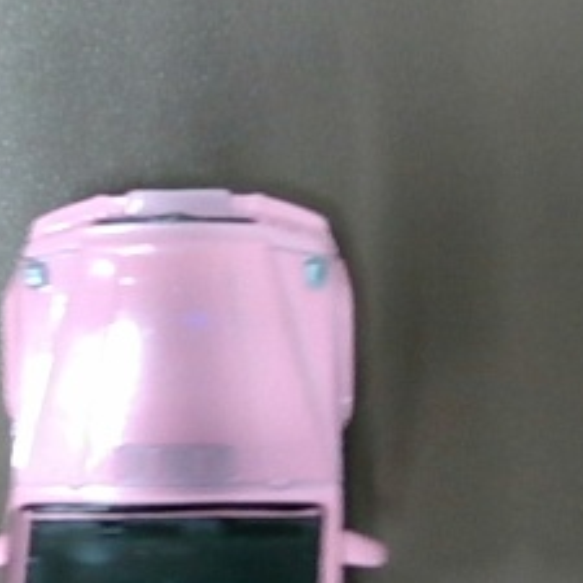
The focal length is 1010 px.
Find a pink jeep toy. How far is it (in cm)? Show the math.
Position in the image: (177, 322)
Opposite edges: (5, 404), (349, 396)
Apparent span = √((349 − 5)² + (404 − 396)²) = 344 px
Actual span ≈ 5.0 cm
Depth = focal length × actual span ÷ apparent span = 1010 × 5.0 ÷ 344 = 14.7 cm
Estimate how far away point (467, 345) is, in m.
0.167
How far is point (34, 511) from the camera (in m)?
0.137
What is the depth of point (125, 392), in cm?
13.9
